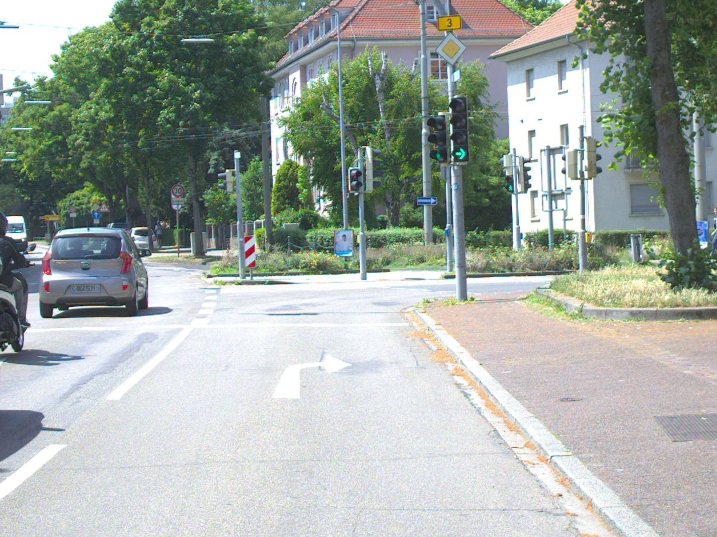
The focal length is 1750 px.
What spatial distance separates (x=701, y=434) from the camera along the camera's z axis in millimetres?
11938

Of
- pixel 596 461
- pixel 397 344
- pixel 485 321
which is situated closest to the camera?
pixel 596 461

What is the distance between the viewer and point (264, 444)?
12.2m

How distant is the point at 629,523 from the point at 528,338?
12555mm

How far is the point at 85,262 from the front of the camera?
2830cm

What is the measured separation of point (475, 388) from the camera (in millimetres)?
16150

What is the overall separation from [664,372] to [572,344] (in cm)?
382

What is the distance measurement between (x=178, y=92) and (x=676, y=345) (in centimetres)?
5990

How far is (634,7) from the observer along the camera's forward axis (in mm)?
24335

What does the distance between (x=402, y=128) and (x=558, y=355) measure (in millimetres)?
56644

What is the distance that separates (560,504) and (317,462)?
7.03 ft

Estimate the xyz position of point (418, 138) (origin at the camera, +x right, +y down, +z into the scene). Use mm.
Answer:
(2563, -5489, 74165)

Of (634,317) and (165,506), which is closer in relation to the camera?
(165,506)

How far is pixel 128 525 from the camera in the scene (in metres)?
9.08

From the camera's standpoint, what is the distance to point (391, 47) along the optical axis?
79.4 meters

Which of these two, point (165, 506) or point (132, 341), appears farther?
point (132, 341)

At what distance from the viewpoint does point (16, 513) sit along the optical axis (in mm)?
9426

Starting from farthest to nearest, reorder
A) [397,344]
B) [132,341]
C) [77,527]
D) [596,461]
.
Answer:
[132,341], [397,344], [596,461], [77,527]

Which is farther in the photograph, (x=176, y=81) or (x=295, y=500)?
(x=176, y=81)

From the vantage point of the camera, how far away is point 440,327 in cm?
2474

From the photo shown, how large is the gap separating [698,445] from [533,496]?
6.73ft

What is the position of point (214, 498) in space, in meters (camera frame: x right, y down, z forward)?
(-0.81, 1.29, 9.86)

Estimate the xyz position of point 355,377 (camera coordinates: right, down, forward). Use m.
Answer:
(-0.03, 1.08, 17.40)
